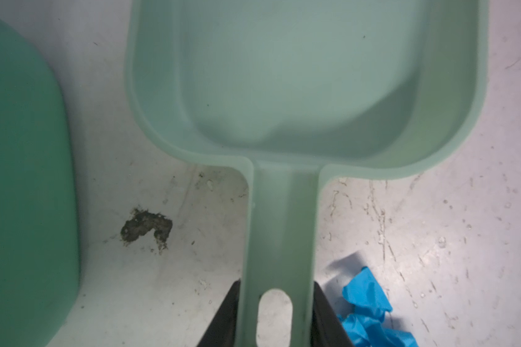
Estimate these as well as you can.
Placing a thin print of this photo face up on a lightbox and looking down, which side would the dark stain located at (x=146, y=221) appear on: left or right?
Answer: Left.
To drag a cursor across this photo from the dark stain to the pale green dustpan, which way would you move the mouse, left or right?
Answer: Right.
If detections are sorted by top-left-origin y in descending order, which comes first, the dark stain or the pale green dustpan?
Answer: The dark stain.
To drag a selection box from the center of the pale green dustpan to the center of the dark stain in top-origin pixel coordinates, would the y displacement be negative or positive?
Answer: Positive.
